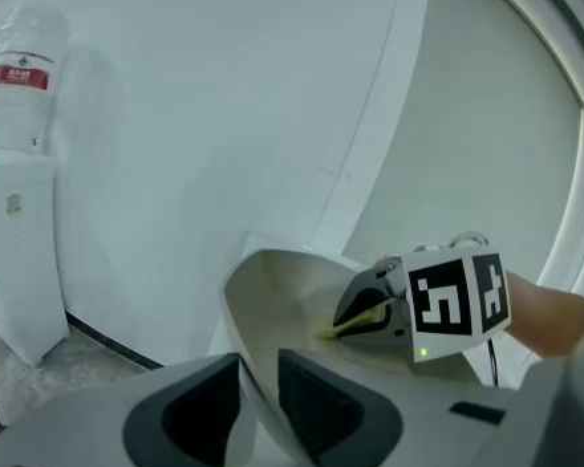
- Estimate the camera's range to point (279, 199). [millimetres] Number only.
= 497
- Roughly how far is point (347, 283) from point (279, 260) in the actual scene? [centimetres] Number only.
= 12.1
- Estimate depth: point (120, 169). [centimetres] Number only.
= 44.2
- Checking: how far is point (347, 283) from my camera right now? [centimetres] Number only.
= 30.0
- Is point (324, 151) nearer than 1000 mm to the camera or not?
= Yep
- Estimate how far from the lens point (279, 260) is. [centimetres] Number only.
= 24.5
